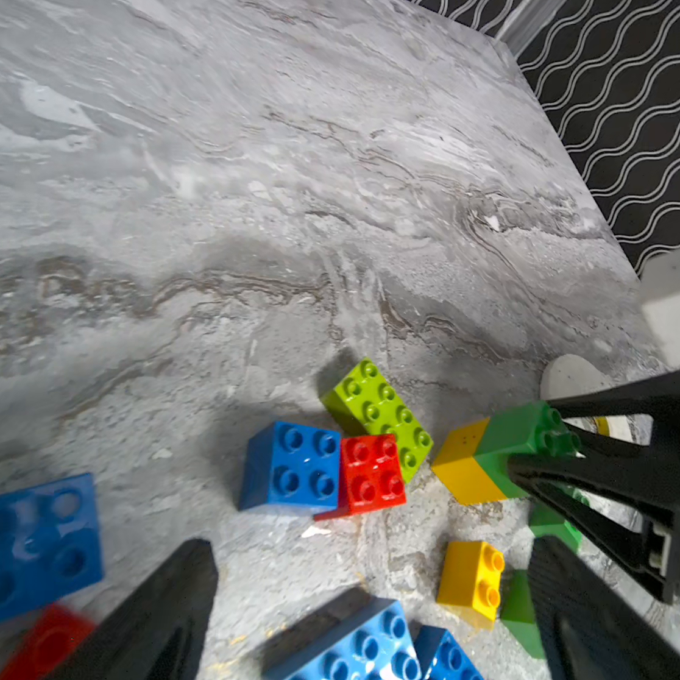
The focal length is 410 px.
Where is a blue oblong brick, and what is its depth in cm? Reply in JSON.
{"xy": [344, 663], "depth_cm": 16.9}
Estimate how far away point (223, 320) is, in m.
0.220
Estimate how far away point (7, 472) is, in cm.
15.1
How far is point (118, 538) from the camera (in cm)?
16.1
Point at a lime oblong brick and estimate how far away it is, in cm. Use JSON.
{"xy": [381, 415], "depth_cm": 22.6}
